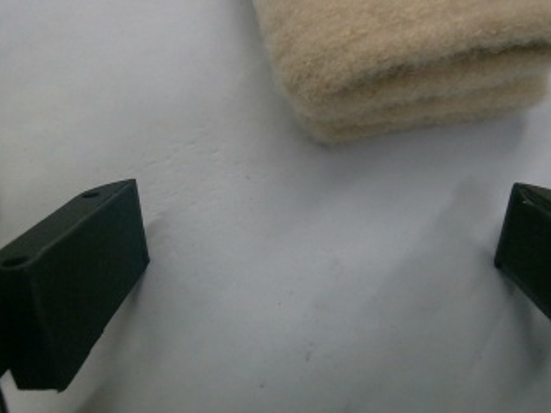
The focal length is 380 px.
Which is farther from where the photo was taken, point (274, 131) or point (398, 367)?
point (274, 131)

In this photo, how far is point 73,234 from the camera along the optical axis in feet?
0.219

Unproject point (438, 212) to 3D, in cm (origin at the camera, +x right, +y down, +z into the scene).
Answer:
(4.5, 0.2, 10.1)

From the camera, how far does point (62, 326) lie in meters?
0.064

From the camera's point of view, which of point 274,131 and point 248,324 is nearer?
point 248,324

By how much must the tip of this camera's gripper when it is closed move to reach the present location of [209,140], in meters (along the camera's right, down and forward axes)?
(-0.036, -0.022, 0.002)

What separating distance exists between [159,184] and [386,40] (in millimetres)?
70

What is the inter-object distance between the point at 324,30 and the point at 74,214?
0.211 feet

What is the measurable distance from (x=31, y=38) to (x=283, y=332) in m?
0.128

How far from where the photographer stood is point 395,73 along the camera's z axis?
3.29 inches

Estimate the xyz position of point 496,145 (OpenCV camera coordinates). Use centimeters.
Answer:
(6.7, -1.9, 10.9)

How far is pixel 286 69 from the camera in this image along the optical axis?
0.087m

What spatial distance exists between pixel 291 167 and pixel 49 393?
0.079 m

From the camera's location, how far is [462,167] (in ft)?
0.348

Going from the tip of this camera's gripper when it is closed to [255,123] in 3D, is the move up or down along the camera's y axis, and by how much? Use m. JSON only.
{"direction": "up", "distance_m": 0.027}

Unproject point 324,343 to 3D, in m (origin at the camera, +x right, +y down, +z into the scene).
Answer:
(0.012, 0.033, 0.088)

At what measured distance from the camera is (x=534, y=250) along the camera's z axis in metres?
0.072

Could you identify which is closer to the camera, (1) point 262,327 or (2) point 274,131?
(1) point 262,327

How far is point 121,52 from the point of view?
12.8cm

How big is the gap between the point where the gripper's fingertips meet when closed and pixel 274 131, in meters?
0.030

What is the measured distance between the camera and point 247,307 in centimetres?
9.3

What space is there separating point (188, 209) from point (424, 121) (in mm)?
73

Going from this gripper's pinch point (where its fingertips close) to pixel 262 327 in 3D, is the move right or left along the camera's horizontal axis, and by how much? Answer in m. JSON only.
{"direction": "left", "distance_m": 0.020}

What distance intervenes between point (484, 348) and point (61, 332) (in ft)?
0.294

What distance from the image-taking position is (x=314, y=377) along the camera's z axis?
85mm
